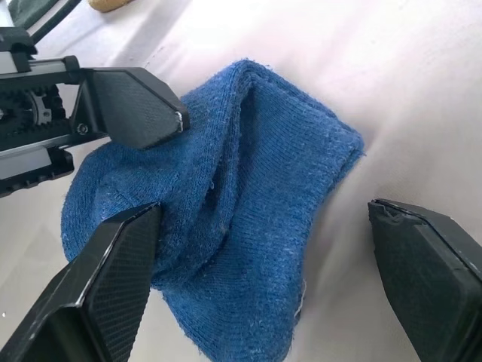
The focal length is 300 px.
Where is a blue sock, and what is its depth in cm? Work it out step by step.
Location: (242, 212)
Edge pixels: (162, 292), (297, 89)
Size in the image = √((297 - 162)² + (292 - 89)²) = 244 px
Real size ≈ 8.8 cm
Distance from the camera = focal length · real size / size in the image = 300 · 8.8 / 244 = 10.8 cm
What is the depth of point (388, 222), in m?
0.080
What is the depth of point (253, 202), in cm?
10.0
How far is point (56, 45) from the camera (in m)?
0.253
